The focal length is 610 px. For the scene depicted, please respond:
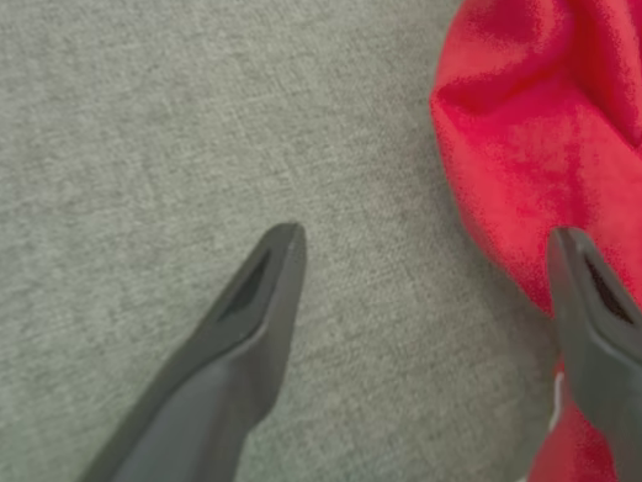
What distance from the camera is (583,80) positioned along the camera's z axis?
0.342 ft

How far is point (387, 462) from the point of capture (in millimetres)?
109

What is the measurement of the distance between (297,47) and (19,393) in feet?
0.30

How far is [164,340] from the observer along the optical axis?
11.2cm

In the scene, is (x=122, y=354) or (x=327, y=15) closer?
(x=122, y=354)

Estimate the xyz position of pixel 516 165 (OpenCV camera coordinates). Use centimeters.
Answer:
(3.7, -1.4, 10.9)

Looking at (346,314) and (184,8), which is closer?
(346,314)

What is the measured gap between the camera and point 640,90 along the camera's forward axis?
99mm

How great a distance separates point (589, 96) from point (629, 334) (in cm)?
5.1

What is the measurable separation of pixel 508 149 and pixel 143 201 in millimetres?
71

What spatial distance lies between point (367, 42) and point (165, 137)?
56 mm

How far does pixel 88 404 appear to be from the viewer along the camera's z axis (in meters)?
0.11

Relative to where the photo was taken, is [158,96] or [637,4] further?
[158,96]

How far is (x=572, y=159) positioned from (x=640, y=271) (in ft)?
0.08

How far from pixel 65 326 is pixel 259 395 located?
4.2 centimetres

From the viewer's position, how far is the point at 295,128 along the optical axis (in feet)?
0.44

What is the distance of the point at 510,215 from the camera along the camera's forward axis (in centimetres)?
10.6

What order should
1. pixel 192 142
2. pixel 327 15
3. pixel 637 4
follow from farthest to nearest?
1. pixel 327 15
2. pixel 192 142
3. pixel 637 4

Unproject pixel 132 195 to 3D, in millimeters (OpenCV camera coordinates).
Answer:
(-36, -9, 123)

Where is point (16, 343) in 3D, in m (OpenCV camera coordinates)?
(-0.051, 0.017, 0.109)

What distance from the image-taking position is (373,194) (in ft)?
0.43

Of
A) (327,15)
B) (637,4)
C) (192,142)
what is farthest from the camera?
(327,15)

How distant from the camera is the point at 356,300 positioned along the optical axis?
0.12 metres
